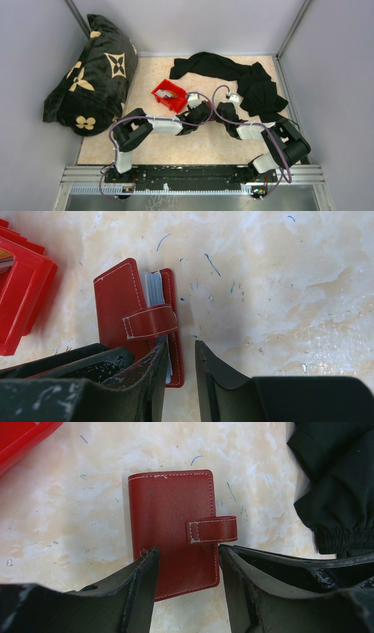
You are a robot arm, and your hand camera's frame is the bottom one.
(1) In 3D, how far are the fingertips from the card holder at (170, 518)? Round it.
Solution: 3cm.
